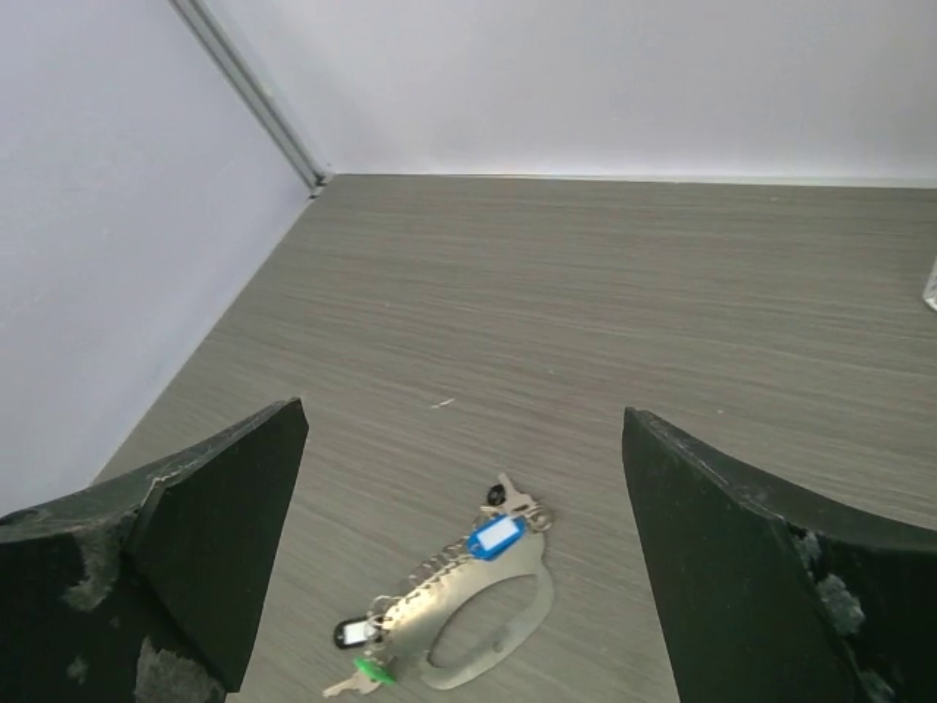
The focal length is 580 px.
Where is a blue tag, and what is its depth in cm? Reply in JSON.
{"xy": [499, 533], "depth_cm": 45.7}
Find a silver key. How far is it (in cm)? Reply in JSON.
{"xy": [349, 681], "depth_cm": 44.7}
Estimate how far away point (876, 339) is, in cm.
44.4
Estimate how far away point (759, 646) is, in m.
0.08
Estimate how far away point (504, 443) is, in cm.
51.9
